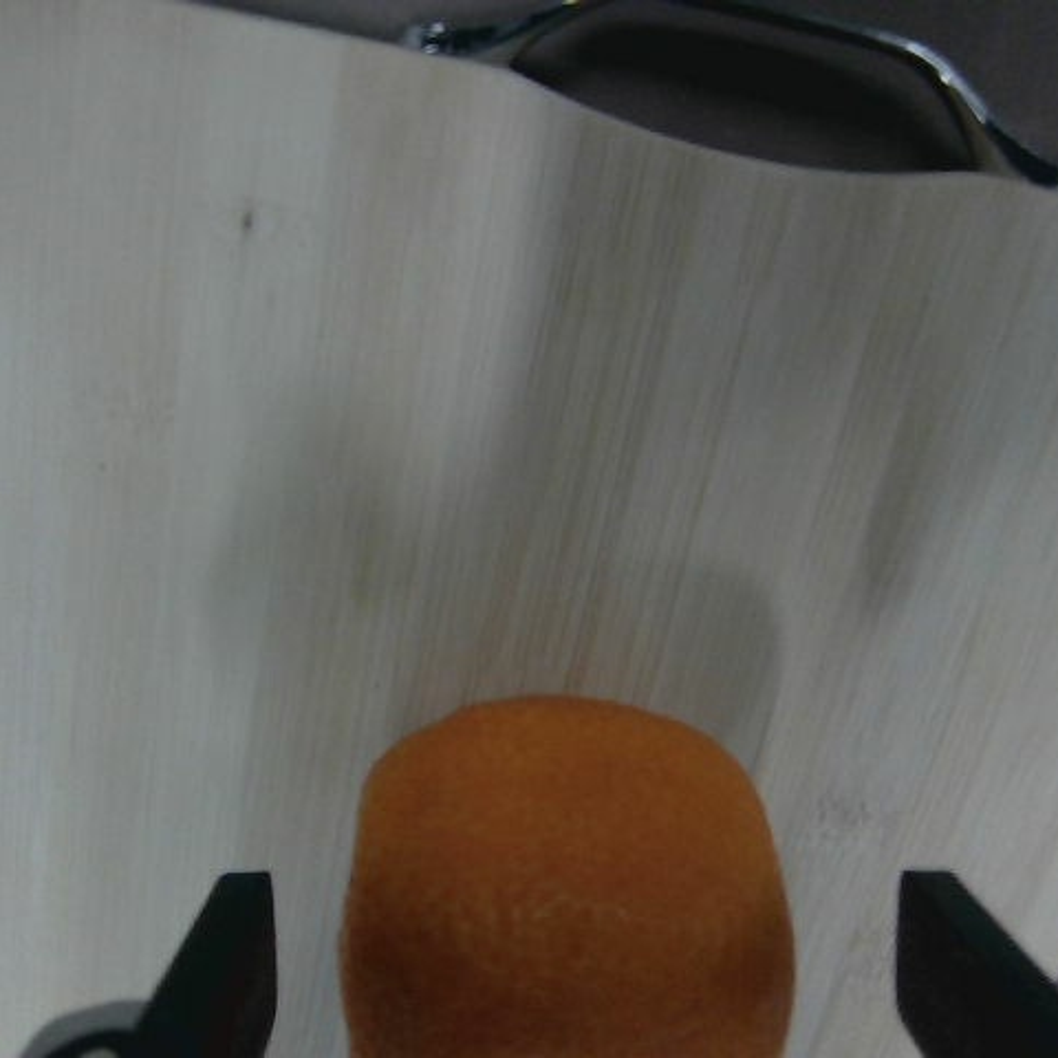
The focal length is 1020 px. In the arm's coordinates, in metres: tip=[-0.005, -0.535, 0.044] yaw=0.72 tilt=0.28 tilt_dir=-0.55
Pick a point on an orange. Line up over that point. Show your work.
Orange: pixel (567, 893)
Going straight down, the gripper lands at: (549, 778)
Gap right in the picture ≈ -0.004 m
Gap up in the picture ≈ 0.018 m (measured parallel to the ground, though from here the point appears below the landing spot)
Picture right, in the arm's axes = (cos(yaw), sin(yaw)) = (cos(0.72), sin(0.72)) = (0.752, 0.659)
Picture up, in the arm's axes = (-sin(yaw), cos(yaw)) = (-0.659, 0.752)
Move = gap right × picture right + gap up × picture up = -0.004 × (0.752, 0.659) + 0.018 × (-0.659, 0.752) = (-0.015, 0.011) m
Target = tip + move = (-0.005, -0.535) + (-0.015, 0.011) = (-0.020, -0.524) m
Distance to move = √((-0.015)² + 0.011²) = 0.019 m
Lined up already (within 0.02 m)? 0.019 < 0.02, so yes
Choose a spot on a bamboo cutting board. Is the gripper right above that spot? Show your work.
Bamboo cutting board: pixel (406, 386)
Going straight down, the gripper lands at: (549, 778)
Gap right in the picture ≈ -0.023 m
Gap up in the picture ≈ 0.075 m
Picture right, in the arm's axes = (cos(yaw), sin(yaw)) = (cos(0.72), sin(0.72)) = (0.752, 0.659)
Picture up, in the arm's axes = (-sin(yaw), cos(yaw)) = (-0.659, 0.752)
Move = gap right × picture right + gap up × picture up = -0.023 × (0.752, 0.659) + 0.075 × (-0.659, 0.752) = (-0.067, 0.041) m
Target = tip + move = (-0.005, -0.535) + (-0.067, 0.041) = (-0.072, -0.494) m
Distance to move = √((-0.067)² + 0.041²) = 0.079 m
Lined up (within 0.02 m)? 0.079 ≥ 0.02, so no
